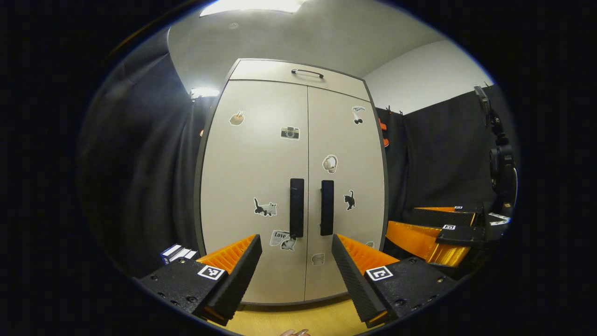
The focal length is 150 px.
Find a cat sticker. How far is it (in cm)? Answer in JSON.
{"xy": [266, 210], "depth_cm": 31.5}
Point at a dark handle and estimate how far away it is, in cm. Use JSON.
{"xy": [326, 227], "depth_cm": 30.5}
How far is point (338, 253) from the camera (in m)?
0.122
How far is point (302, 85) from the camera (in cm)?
40.4
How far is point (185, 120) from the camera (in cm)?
78.9
